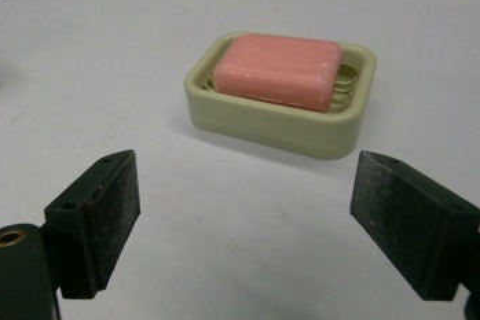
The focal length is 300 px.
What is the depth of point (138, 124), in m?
0.240
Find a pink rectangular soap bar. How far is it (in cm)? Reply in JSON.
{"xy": [275, 69], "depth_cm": 18.7}
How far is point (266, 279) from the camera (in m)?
0.152
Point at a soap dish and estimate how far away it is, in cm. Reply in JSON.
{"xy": [312, 133], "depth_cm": 18.2}
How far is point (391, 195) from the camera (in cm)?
8.4
